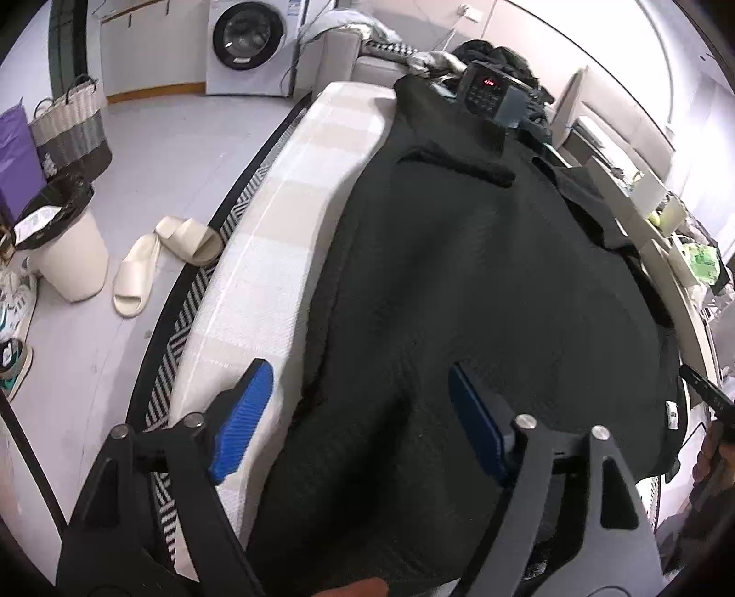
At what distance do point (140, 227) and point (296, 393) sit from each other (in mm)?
1126

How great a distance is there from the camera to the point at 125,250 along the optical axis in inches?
30.95

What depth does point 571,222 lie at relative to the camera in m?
0.358

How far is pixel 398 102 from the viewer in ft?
1.455

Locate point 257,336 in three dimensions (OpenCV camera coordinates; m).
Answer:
(-0.064, 0.028, 0.169)

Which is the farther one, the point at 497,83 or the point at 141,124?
the point at 141,124

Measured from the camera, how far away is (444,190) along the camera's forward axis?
30.2cm

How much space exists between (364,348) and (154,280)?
879 millimetres

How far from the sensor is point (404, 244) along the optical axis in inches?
9.19

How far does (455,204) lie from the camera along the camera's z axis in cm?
29.0

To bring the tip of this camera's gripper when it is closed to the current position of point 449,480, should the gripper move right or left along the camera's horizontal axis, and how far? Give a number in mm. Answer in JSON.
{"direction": "right", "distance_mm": 53}

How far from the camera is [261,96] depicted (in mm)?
1722

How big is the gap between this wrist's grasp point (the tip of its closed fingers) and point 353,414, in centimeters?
3.4

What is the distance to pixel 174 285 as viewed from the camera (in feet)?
2.470

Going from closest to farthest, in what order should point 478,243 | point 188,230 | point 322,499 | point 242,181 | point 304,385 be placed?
point 322,499 < point 304,385 < point 478,243 < point 188,230 < point 242,181

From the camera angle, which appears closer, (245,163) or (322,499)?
(322,499)

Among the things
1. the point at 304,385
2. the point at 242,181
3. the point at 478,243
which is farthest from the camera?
the point at 242,181

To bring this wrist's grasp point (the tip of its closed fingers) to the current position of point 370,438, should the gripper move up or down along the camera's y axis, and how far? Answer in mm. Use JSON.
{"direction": "down", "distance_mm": 45}

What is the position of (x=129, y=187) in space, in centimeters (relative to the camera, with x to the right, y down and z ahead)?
(-110.0, -49.8, 96.4)

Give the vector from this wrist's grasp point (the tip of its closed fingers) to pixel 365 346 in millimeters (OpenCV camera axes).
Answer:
(4, -2, 38)

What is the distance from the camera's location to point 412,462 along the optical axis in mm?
138

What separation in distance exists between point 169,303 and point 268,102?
1.699m

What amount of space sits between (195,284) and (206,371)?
74.5cm

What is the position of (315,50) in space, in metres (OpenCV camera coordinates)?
(-0.296, -1.621, 1.391)

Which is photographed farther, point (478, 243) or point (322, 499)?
point (478, 243)

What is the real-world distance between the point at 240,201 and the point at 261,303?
3.230ft

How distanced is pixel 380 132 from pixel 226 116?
5.474 feet
